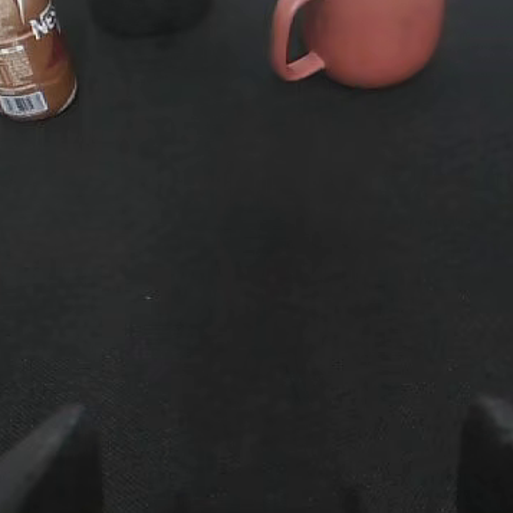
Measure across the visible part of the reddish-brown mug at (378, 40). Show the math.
Physical size ≈ 9.1 cm
Opposite edges: (272, 40), (437, 40)
Size in pixels = 437 - 272 = 165 px
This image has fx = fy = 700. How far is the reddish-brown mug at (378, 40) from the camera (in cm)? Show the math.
Depth = focal length · physical size / size in pixels = 700 · 9.1 / 165 = 38.6 cm
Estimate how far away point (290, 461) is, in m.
0.269
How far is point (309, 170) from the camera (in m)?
0.373
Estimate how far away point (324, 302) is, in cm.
31.7
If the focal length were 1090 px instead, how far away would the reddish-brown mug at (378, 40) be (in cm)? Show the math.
Depth = focal length · physical size / size in pixels = 1090 · 9.1 / 165 = 60.1 cm
